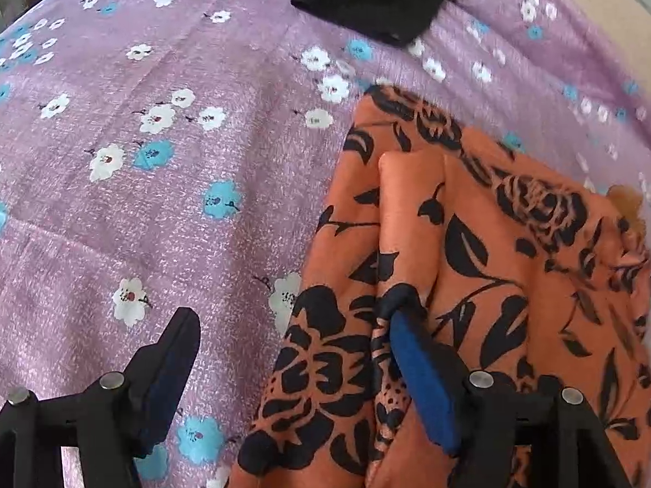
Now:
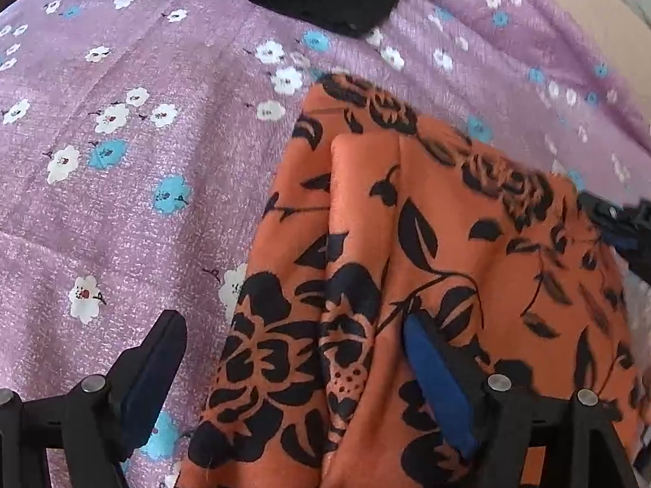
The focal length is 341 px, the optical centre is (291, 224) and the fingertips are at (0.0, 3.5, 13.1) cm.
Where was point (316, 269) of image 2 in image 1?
[368, 285]
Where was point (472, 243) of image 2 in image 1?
[515, 258]
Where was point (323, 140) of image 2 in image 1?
[373, 154]
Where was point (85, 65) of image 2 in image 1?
[126, 62]
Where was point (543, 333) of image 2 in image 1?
[577, 351]
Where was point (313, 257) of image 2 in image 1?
[365, 273]
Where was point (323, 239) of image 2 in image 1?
[374, 255]
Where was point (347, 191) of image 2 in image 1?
[397, 209]
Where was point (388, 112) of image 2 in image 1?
[434, 126]
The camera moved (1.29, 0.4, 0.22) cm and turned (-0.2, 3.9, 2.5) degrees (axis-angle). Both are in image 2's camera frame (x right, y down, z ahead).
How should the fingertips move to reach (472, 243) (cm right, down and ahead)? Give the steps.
Match in image 1: (515, 258)
Lens distortion: too large to triangulate
Estimated depth ≈ 12.3 cm
Right of the camera ≈ 7.3 cm
Down from the camera ≈ 0.8 cm
Offset = (right, down, depth) - fingertips = (7.3, 0.8, 12.3) - (0.0, 3.5, 13.1) = (7.3, -2.7, -0.8) cm
Between the fingers? no
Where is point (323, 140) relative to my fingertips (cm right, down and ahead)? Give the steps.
Match in image 1: (373, 154)
Lens distortion: too large to triangulate
Estimated depth ≈ 15.6 cm
Right of the camera = (x - centre x) · depth / focal length = (323 - 291) · 15.6 / 341 = 1.5 cm
Down from the camera = (y - centre y) · depth / focal length = (140 - 224) · 15.6 / 341 = -3.8 cm
Offset = (right, down, depth) - fingertips = (1.5, -3.8, 15.6) - (0.0, 3.5, 13.1) = (1.5, -7.3, 2.5) cm
Between the fingers? no
